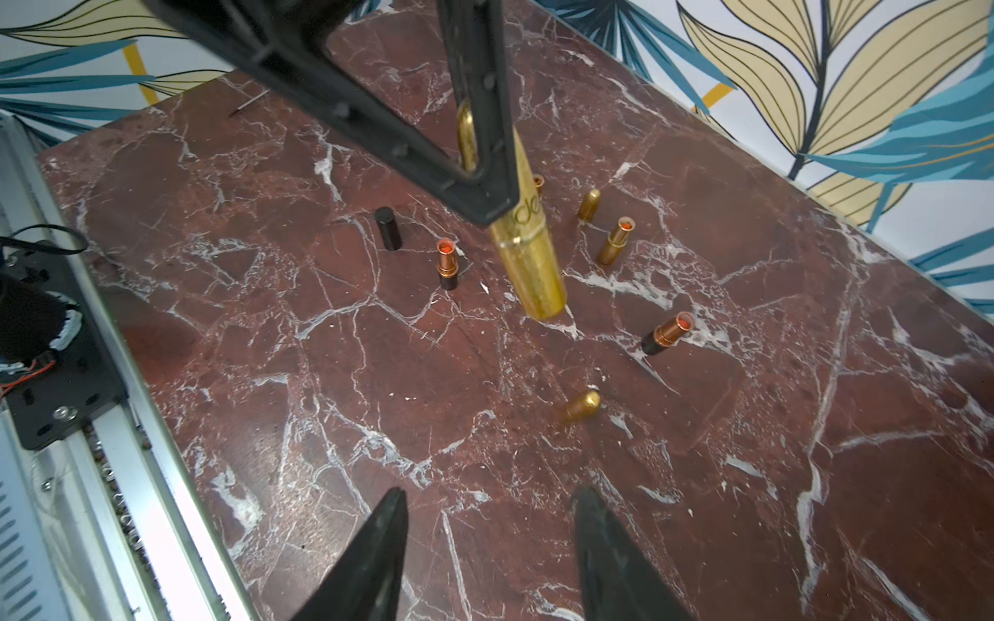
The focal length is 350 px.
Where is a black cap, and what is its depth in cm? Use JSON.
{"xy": [384, 218], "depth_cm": 35.1}
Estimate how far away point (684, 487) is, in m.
0.309
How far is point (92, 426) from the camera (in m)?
0.302
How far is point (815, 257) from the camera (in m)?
0.417
